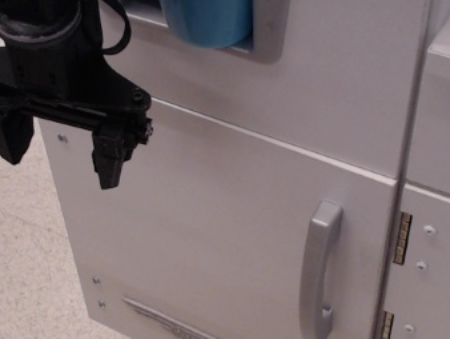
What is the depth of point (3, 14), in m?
0.355
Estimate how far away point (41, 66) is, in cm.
37.5
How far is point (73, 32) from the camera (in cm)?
36.1
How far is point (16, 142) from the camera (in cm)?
44.5
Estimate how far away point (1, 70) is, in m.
0.402
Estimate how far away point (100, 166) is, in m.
0.424
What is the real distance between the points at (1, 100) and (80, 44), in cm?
5.7
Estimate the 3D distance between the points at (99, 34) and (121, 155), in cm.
6.2
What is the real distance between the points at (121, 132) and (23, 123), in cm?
7.6
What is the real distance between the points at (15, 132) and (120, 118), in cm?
7.3
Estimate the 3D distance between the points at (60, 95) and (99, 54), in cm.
3.5
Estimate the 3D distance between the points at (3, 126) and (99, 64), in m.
0.062
